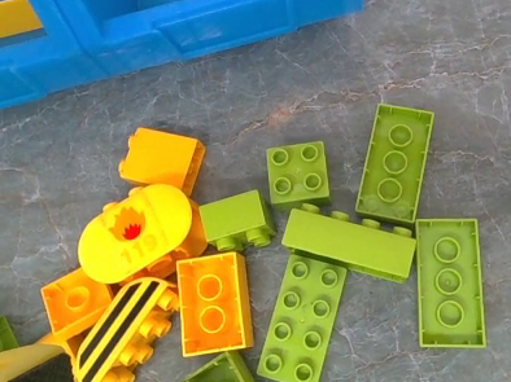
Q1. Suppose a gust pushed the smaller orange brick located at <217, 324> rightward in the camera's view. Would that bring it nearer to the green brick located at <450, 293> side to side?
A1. Yes.

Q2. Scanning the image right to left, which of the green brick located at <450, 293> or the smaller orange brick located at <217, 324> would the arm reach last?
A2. The smaller orange brick.

